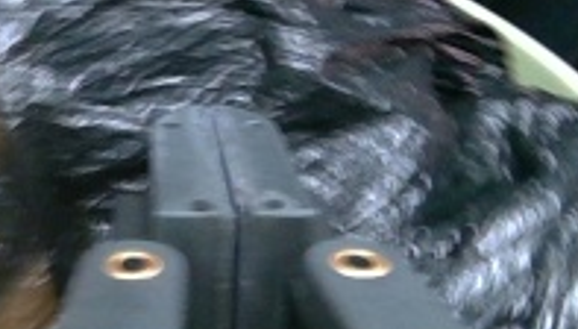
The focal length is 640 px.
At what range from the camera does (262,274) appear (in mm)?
86

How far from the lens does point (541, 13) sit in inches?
71.38

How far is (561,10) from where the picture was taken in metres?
1.744

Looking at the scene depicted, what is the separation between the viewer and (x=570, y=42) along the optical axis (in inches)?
66.83
